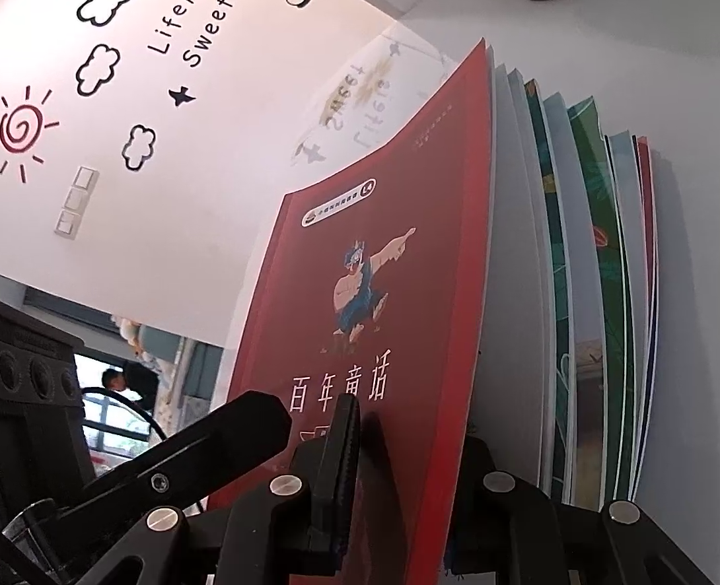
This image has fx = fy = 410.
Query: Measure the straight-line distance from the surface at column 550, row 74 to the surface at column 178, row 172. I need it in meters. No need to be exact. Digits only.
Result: 1.34
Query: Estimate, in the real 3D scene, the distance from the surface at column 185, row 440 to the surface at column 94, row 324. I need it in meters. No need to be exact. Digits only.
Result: 3.93
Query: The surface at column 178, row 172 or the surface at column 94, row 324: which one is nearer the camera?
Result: surface at column 178, row 172
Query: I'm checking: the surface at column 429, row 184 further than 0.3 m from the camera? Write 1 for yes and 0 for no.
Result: 0
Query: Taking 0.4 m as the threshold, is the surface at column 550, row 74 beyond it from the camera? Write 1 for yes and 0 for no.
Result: 0
